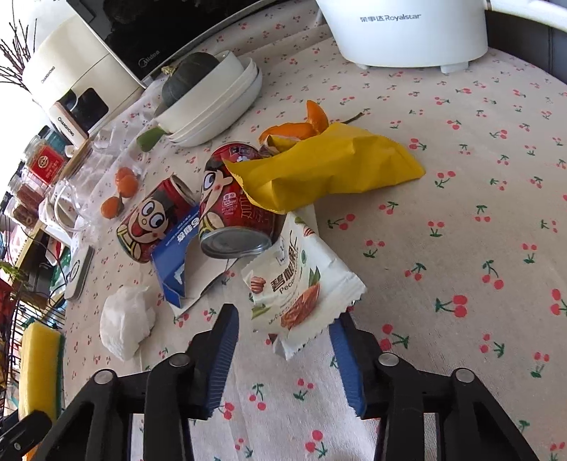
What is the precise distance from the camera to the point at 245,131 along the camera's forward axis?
252 mm

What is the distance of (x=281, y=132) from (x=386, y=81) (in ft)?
0.407

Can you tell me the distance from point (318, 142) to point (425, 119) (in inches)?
3.62

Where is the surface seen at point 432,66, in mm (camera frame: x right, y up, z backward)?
(153, 176, -183)

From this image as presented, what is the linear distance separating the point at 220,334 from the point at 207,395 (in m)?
0.028

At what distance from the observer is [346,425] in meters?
0.086

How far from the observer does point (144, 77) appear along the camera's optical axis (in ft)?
1.052

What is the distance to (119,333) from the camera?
0.162 meters

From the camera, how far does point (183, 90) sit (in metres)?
0.273

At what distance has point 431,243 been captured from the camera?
4.30 inches

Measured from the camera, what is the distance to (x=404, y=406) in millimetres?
51

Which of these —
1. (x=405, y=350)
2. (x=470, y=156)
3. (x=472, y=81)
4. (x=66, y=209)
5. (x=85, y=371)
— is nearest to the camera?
(x=405, y=350)

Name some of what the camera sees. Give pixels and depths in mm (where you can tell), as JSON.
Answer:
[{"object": "white pecan snack packet", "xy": [299, 284]}, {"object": "yellow wrapper", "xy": [326, 168], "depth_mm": 130}, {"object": "torn blue carton", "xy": [177, 255]}, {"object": "crumpled white tissue", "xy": [124, 325], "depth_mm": 164}]

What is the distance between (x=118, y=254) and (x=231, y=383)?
0.227m

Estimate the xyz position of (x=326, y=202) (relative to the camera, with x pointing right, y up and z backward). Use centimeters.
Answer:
(2.6, 2.2, -15.3)

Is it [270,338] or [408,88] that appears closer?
[270,338]

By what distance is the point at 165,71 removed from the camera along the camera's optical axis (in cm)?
27.8

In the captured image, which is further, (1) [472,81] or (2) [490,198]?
(1) [472,81]
